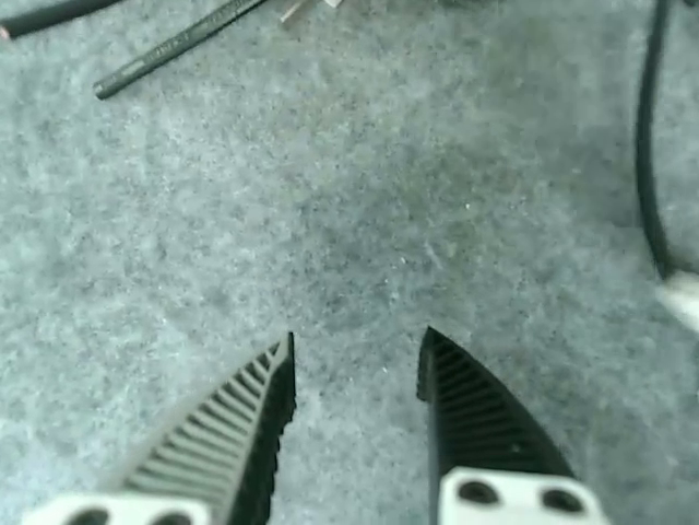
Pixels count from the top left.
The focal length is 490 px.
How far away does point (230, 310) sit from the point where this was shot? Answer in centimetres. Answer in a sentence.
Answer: Point (230, 310) sits 15.3 centimetres from the camera.
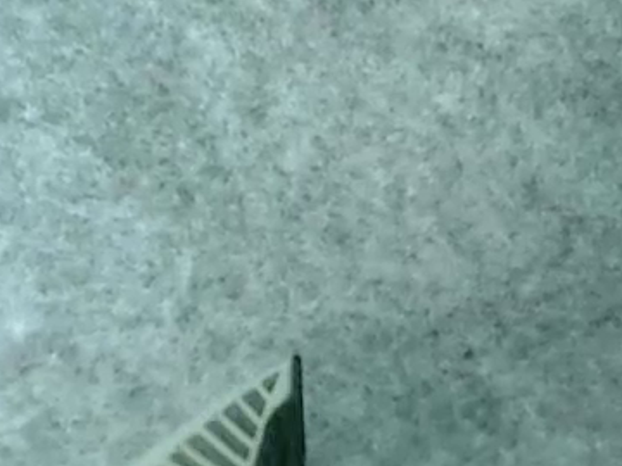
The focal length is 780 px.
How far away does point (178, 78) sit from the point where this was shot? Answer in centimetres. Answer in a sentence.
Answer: Point (178, 78) sits 12.9 centimetres from the camera.
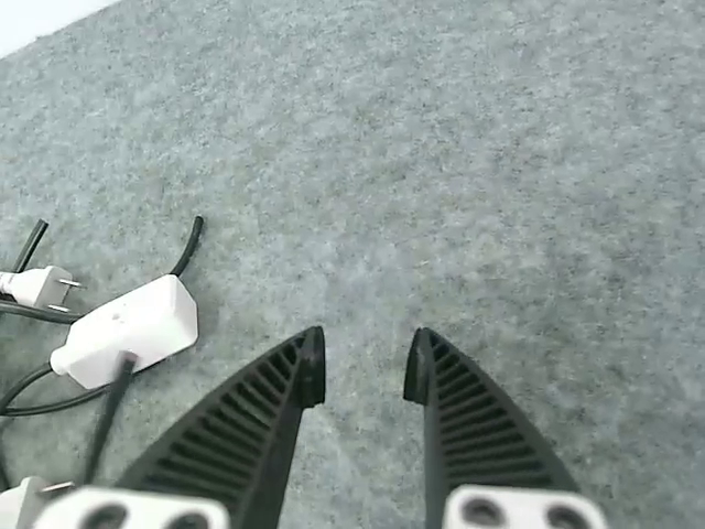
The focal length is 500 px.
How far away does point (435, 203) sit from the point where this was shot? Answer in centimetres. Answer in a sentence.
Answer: Point (435, 203) sits 21.6 centimetres from the camera.
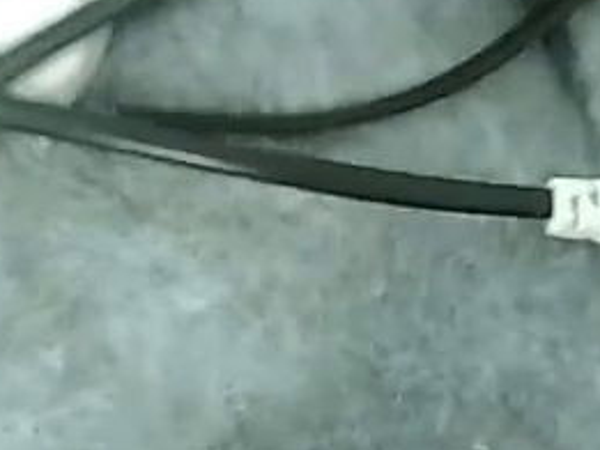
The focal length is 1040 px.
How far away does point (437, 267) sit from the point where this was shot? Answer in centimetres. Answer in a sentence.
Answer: Point (437, 267) sits 17.6 centimetres from the camera.
